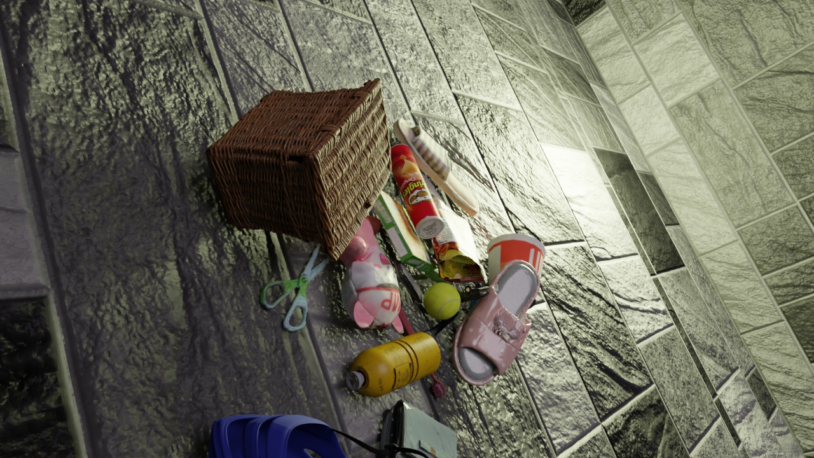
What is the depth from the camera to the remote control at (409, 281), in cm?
97.9
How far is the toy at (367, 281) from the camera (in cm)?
90.4
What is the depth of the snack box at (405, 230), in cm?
100.6
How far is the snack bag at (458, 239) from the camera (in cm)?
110.8
